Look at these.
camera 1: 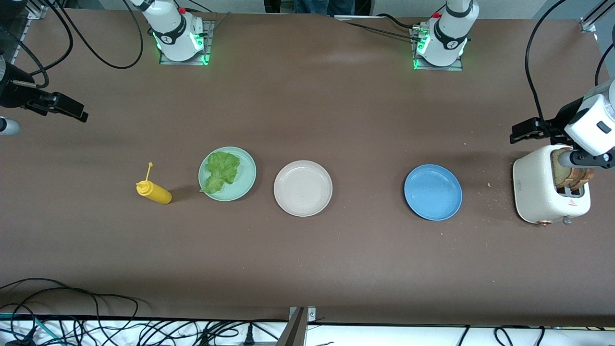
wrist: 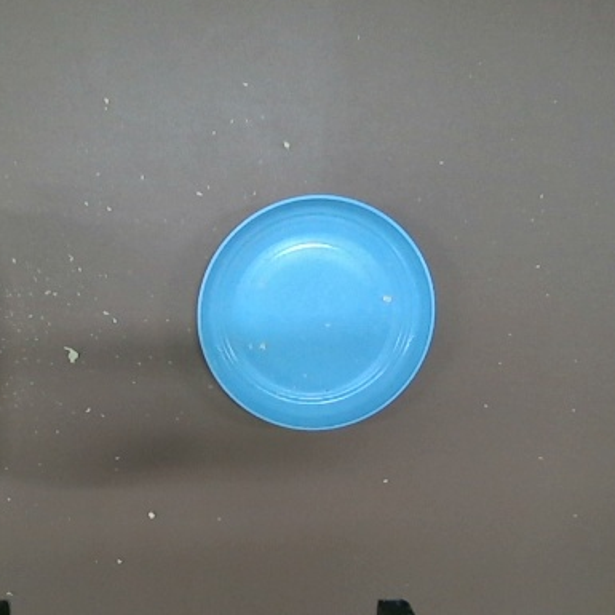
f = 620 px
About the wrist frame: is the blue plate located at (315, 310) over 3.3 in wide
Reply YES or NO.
YES.

